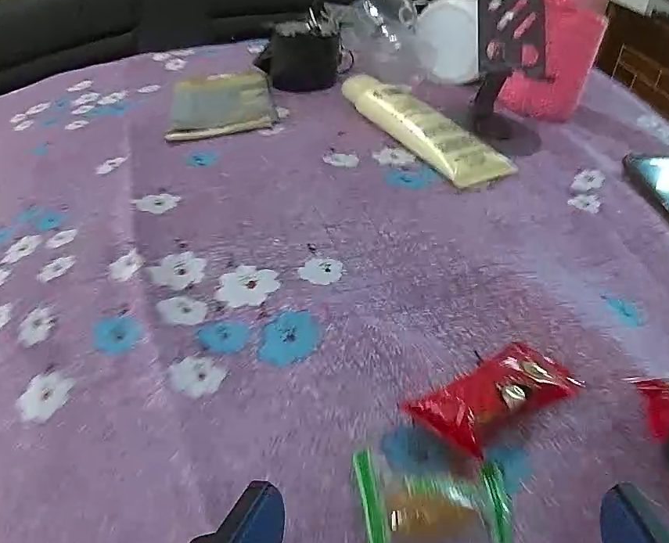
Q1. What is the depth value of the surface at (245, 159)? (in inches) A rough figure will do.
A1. Estimated at 12 inches.

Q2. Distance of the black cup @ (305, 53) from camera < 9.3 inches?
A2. No.

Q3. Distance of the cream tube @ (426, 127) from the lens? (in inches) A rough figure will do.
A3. 12 inches from the camera.

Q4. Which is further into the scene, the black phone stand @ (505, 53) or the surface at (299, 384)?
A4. Probably the black phone stand @ (505, 53).

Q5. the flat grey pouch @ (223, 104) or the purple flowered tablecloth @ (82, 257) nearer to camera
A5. The purple flowered tablecloth is in front.

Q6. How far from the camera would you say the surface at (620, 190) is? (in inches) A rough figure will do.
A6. Looks like 11 inches.

